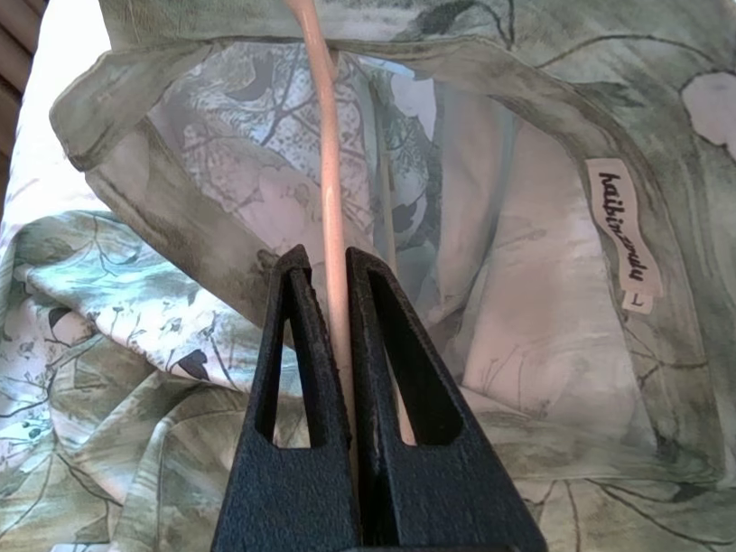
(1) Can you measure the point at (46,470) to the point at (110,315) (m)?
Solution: 0.089 m
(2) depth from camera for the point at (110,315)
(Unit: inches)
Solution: 12.5 in
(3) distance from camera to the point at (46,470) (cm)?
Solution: 28.4 cm
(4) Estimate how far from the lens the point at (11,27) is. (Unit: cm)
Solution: 118.2 cm
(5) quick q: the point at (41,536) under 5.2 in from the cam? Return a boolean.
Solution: false
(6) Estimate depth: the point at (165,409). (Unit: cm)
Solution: 29.9 cm
